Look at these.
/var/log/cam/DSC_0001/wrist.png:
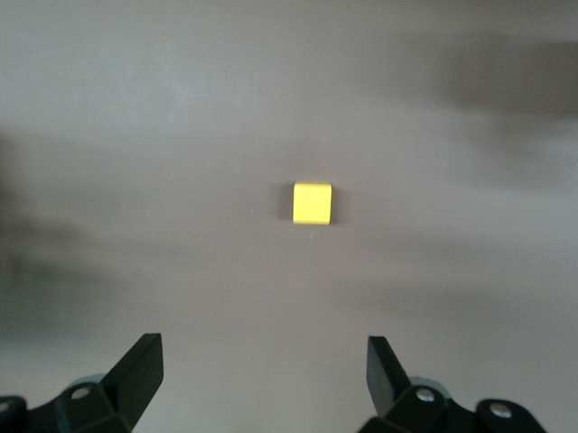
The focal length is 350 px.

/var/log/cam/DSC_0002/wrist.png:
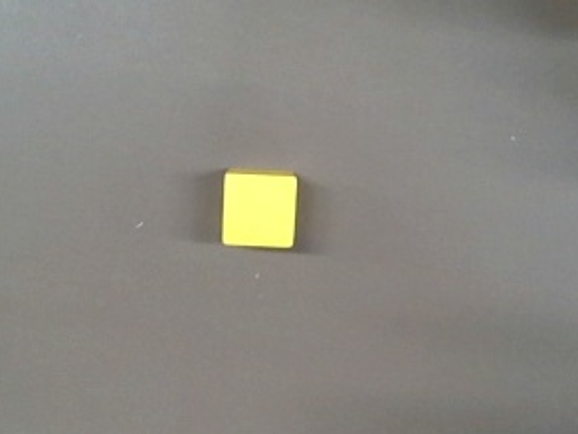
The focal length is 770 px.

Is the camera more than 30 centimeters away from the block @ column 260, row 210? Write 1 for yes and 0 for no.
1
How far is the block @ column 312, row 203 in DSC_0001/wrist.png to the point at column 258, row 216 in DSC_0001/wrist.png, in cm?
9 centimeters
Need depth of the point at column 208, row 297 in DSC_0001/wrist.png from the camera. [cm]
56 centimeters
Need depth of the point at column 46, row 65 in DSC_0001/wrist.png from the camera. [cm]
50 centimeters
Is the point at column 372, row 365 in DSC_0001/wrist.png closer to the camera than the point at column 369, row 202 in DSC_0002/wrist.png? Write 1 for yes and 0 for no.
1
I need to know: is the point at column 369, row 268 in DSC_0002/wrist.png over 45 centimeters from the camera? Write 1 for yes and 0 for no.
1
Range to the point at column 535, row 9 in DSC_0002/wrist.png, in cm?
56 centimeters
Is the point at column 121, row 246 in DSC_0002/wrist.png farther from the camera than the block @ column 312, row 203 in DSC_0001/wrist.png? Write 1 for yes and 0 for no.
1
